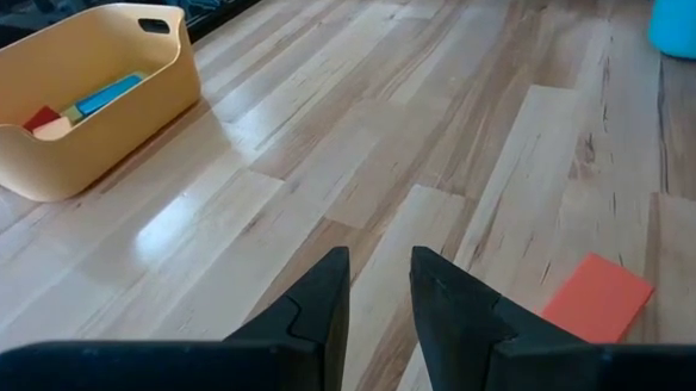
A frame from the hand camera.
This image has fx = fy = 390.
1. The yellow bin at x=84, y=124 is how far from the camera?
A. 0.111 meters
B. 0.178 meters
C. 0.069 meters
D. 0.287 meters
D
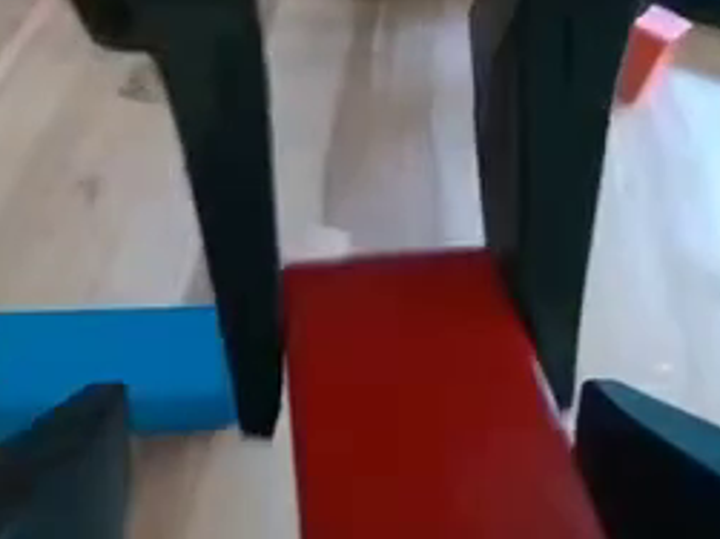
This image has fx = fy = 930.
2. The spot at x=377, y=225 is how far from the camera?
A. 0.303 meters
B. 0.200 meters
A
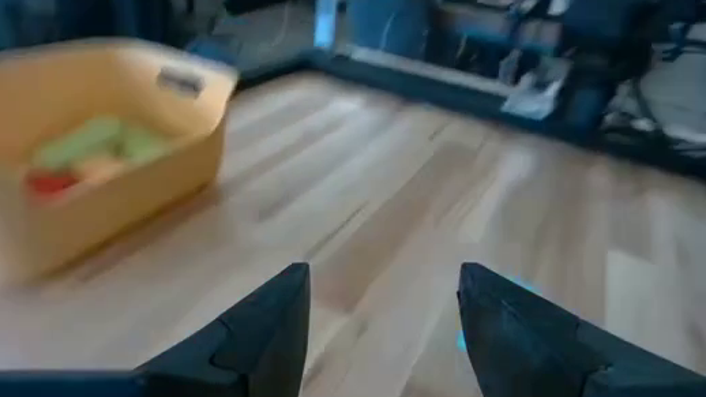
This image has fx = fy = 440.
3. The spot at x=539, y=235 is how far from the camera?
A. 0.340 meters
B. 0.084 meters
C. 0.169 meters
A
